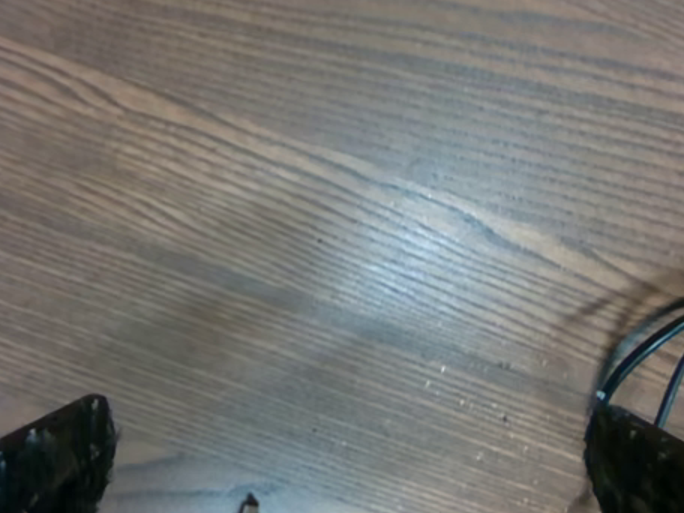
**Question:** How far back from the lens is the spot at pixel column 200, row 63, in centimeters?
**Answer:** It's 24.3 centimeters away.

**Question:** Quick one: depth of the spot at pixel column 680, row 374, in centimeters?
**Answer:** I'd estimate 24.9 centimeters.

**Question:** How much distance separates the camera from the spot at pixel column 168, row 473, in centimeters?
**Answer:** Maybe 23.6 centimeters.

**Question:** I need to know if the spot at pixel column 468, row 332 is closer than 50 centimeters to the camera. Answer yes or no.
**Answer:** yes

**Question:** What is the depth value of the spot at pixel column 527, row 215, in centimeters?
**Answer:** 24.9 centimeters, roughly.

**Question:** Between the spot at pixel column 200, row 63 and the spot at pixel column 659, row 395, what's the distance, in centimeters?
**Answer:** They're about 29.2 centimeters apart.

